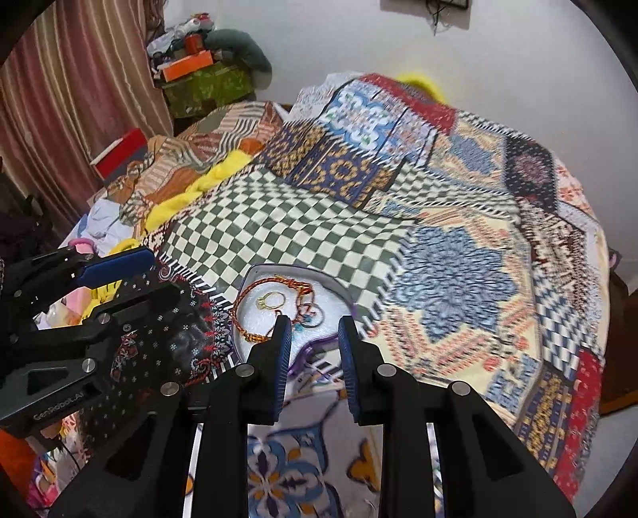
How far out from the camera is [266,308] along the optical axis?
0.647 ft

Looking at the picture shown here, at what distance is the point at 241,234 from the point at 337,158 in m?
0.207

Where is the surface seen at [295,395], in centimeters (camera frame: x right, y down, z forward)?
(-1.2, 10.2, 17.1)

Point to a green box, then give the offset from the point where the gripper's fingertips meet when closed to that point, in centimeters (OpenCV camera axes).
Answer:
[207, 85], offset (-57.5, -102.7, 89.2)

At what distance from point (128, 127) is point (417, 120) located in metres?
1.672

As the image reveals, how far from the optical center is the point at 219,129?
80.1cm

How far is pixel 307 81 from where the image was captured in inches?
45.48

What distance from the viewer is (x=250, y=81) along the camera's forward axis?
4.061 feet

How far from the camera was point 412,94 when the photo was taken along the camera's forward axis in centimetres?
45.0

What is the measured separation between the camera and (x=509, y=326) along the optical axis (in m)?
0.152

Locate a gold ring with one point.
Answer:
(271,299)

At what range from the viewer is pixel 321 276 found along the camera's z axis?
202 mm

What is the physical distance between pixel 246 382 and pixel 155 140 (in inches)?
39.40

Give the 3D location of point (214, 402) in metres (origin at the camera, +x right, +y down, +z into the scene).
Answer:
(-0.029, 0.041, 0.061)

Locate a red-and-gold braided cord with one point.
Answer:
(252, 336)

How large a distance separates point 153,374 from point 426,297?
0.261m

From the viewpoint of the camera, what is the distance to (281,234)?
0.854ft

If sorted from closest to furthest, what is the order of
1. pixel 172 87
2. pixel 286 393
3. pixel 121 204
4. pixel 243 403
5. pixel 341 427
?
1. pixel 243 403
2. pixel 341 427
3. pixel 286 393
4. pixel 121 204
5. pixel 172 87

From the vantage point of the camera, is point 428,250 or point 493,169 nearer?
point 428,250

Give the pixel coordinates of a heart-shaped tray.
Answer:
[333, 310]

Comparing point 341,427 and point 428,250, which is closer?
point 341,427
